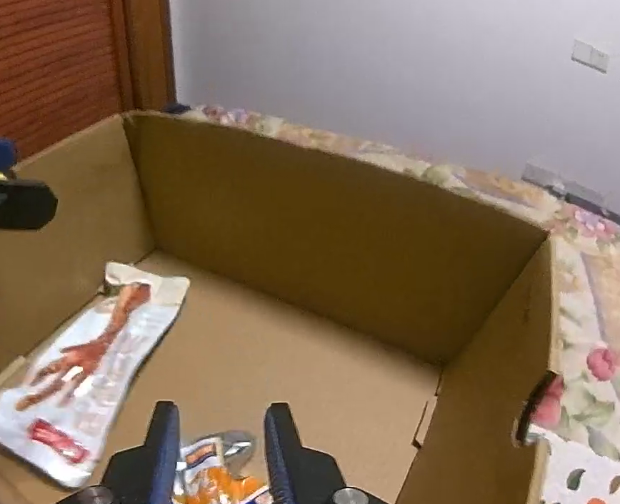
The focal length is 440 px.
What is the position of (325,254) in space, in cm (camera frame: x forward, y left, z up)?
(29.2, -1.0, -0.1)

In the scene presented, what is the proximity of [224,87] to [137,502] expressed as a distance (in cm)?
227.0

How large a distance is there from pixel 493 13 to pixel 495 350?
1.783 m

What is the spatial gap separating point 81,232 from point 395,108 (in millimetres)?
1823

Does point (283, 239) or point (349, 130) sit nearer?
point (283, 239)

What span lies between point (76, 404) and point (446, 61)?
1882 millimetres

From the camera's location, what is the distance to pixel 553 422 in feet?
1.867

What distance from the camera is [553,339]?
0.150 metres

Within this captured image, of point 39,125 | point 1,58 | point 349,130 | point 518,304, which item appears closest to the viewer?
point 518,304

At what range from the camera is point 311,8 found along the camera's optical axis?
175.0 cm

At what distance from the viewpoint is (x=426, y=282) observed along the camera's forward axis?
26.6cm

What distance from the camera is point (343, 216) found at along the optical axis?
0.894ft

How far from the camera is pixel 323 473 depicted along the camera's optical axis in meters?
0.089

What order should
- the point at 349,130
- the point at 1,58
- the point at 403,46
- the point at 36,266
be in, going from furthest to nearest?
the point at 349,130 → the point at 403,46 → the point at 1,58 → the point at 36,266

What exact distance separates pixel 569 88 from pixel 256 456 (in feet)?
6.340

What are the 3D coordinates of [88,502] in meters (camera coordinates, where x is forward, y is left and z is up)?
(0.066, 0.041, -0.048)

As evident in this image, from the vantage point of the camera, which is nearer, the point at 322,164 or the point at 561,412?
the point at 322,164

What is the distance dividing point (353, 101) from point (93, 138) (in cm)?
181.8

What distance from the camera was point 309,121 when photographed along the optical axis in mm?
2088

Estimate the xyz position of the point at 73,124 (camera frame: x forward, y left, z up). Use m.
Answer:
(0.985, 0.590, 0.348)

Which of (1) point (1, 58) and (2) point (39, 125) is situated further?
(2) point (39, 125)

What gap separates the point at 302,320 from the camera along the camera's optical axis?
1.033 feet

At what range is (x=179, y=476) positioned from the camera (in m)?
0.201
